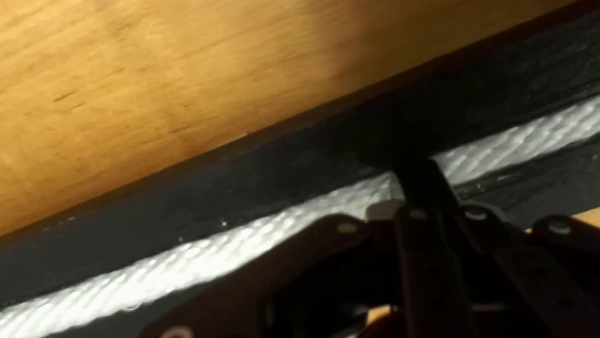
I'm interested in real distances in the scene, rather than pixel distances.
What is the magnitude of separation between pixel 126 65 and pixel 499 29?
0.522ft

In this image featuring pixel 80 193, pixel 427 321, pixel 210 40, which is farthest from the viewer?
pixel 80 193

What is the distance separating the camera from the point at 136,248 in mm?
198

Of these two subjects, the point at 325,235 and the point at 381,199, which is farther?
the point at 381,199

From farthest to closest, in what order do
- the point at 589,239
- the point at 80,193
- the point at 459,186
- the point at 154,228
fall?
the point at 80,193
the point at 154,228
the point at 459,186
the point at 589,239

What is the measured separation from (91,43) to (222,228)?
10.3cm

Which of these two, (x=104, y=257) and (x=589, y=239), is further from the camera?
(x=104, y=257)

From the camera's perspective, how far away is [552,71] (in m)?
0.15

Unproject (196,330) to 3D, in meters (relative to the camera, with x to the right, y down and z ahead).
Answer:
(-0.018, 0.028, 0.090)

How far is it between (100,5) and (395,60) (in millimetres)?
125

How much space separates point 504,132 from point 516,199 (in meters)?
0.03

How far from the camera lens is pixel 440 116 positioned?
158 mm

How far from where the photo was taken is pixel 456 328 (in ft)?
0.26

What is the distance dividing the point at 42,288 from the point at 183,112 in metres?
0.09

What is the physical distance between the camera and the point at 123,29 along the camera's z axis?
21.6 cm

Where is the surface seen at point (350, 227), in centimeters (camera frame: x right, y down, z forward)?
(1.2, 1.4, 12.0)

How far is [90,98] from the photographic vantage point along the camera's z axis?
23.5 centimetres

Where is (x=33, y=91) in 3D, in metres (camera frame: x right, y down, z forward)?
(-0.122, -0.036, 0.237)

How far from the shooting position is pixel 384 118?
0.16m

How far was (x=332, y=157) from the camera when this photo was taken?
0.557ft

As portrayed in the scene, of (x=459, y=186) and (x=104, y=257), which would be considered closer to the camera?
(x=459, y=186)

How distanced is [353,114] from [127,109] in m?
0.12

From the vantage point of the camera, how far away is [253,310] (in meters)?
0.09
